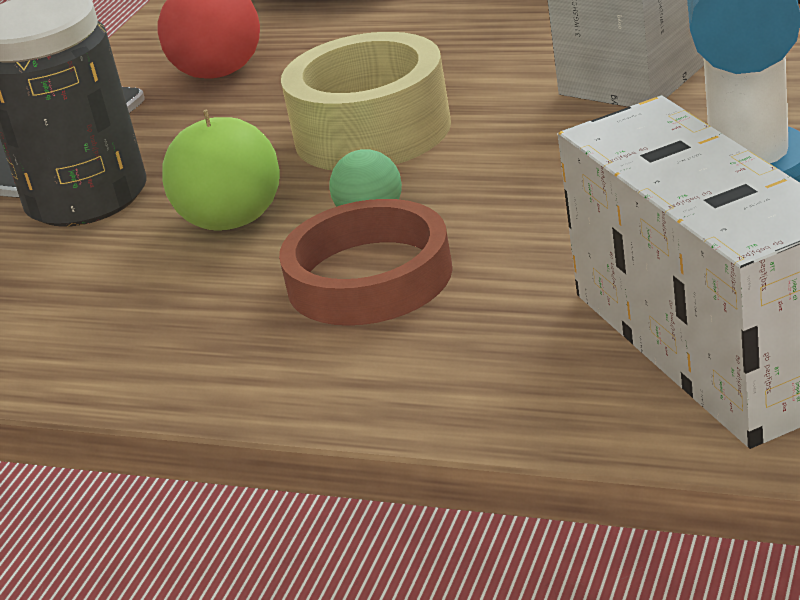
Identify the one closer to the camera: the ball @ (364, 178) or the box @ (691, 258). The box
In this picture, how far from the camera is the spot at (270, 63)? 1.183m
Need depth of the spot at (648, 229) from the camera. 0.748m
